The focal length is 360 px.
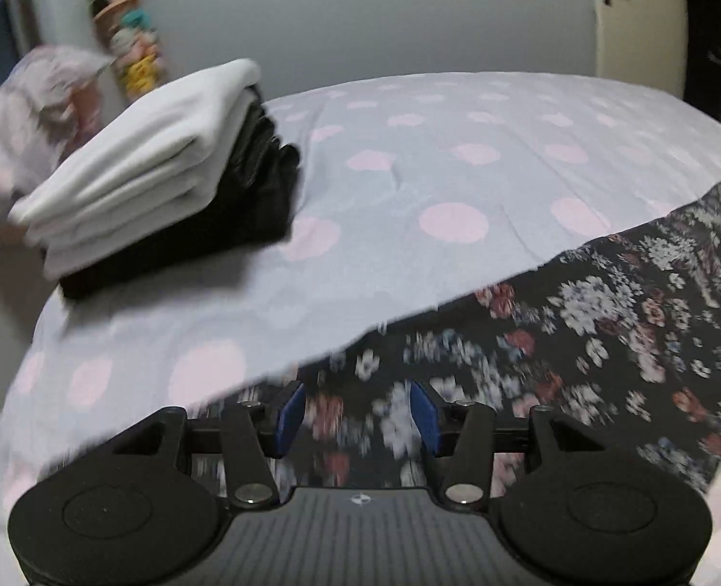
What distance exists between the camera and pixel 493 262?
0.986ft

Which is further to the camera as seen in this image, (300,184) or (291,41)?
(291,41)

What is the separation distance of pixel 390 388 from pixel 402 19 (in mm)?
1802

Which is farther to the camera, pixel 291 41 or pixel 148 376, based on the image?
pixel 291 41

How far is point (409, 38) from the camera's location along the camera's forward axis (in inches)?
55.86

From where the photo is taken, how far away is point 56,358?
0.30 m

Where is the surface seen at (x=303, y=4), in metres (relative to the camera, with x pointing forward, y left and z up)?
(1.279, 0.271, 1.388)

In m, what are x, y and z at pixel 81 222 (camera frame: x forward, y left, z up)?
(0.275, 0.282, 0.073)

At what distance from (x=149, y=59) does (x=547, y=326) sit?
1.96 m

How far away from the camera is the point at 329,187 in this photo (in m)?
0.43

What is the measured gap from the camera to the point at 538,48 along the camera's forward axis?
1376mm

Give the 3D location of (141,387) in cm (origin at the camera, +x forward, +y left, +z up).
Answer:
(25.8, 18.9, -8.0)

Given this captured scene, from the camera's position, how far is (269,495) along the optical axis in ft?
0.19

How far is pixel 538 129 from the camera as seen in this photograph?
0.52 m

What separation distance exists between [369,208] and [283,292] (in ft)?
0.47

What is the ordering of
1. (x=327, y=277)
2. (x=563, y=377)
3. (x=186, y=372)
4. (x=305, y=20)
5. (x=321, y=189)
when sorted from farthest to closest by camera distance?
1. (x=305, y=20)
2. (x=321, y=189)
3. (x=327, y=277)
4. (x=186, y=372)
5. (x=563, y=377)

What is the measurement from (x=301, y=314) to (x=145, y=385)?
152mm

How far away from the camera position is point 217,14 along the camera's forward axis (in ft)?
4.12

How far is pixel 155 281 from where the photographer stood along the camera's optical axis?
36.2 cm

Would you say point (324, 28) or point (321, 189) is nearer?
point (321, 189)

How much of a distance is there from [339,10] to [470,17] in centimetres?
64.6

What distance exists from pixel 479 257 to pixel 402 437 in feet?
0.60

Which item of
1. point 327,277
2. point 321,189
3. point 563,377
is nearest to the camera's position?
point 563,377
